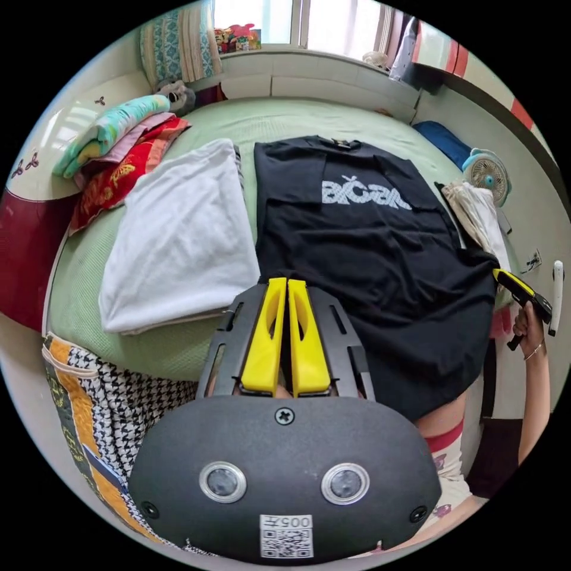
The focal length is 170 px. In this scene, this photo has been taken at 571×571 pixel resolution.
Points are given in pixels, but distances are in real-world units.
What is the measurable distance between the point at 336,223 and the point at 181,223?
277 mm

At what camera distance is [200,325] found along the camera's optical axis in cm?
24.1

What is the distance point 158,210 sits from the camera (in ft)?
0.747

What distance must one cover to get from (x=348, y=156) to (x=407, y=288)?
0.382 m

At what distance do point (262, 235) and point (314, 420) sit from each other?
0.284 m

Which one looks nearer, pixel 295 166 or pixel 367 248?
pixel 367 248

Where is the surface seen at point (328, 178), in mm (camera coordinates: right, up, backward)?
(95, 264, -344)

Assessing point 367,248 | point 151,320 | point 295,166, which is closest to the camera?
point 151,320

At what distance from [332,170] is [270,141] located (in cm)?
23.2

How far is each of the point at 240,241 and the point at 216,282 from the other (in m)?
0.070

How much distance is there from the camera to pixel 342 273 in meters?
0.273

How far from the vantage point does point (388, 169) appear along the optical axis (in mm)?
367

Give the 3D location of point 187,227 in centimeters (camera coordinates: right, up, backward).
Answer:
(-16.2, 9.8, -22.7)

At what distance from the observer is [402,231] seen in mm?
312

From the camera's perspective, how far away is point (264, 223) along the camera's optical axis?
294 millimetres

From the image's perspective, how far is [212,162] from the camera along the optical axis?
265 millimetres

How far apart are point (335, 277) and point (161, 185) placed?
39.7 cm

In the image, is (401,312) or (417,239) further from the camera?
(417,239)

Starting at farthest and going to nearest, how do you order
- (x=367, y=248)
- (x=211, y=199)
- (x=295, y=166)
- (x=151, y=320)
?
(x=295, y=166) > (x=367, y=248) > (x=211, y=199) > (x=151, y=320)

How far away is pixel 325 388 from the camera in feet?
0.206

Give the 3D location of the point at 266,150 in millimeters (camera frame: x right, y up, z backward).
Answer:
(-62, 378, -360)

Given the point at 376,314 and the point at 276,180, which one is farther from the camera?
the point at 276,180

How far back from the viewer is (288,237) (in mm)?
287
